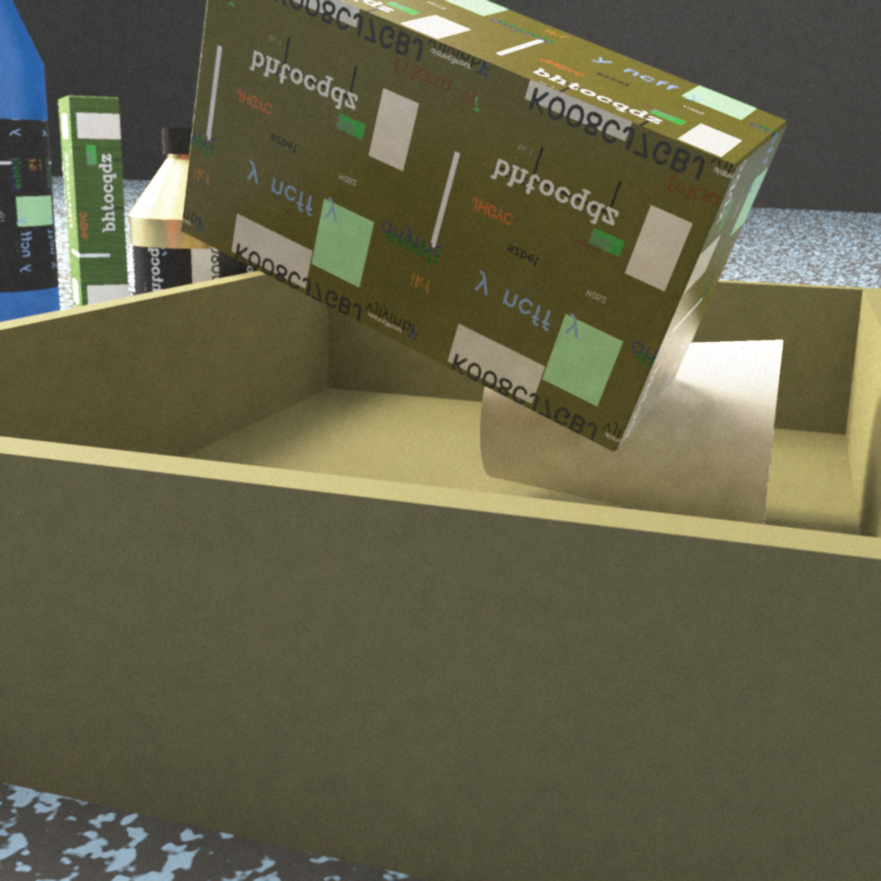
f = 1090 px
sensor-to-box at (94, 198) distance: 0.875 metres.
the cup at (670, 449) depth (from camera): 0.367 metres.
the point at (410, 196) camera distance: 0.322 metres.
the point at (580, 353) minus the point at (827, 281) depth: -0.943 metres.
